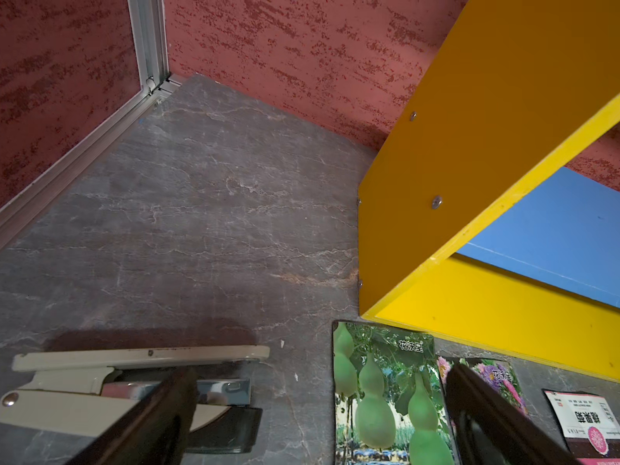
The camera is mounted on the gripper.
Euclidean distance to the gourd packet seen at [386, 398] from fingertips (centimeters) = 18.6
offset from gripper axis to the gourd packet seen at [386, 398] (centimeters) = right: 6.1 / down: 15.2
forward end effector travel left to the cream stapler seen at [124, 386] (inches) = 1.8
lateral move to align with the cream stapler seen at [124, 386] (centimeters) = left: 12.7
